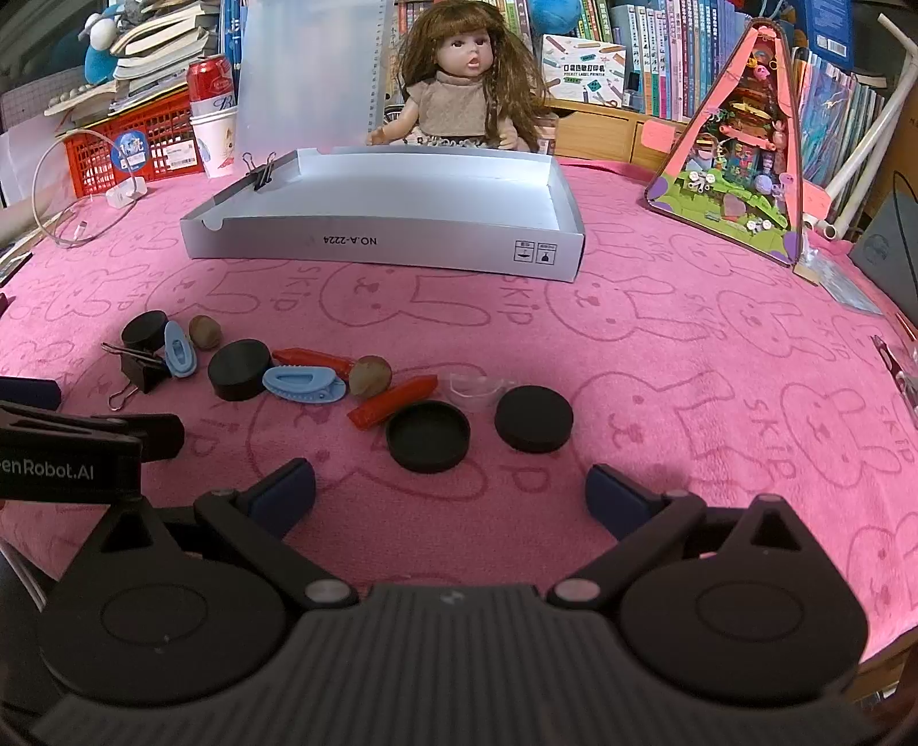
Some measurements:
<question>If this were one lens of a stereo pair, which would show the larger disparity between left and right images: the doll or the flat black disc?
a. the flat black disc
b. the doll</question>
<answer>a. the flat black disc</answer>
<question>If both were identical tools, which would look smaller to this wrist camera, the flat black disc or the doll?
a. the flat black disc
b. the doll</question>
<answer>b. the doll</answer>
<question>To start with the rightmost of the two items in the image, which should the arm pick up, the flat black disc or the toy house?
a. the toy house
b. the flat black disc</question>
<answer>a. the toy house</answer>
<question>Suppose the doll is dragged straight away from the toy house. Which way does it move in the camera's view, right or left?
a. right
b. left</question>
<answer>b. left</answer>
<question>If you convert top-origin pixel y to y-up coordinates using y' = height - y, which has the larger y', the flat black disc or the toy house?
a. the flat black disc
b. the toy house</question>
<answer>b. the toy house</answer>
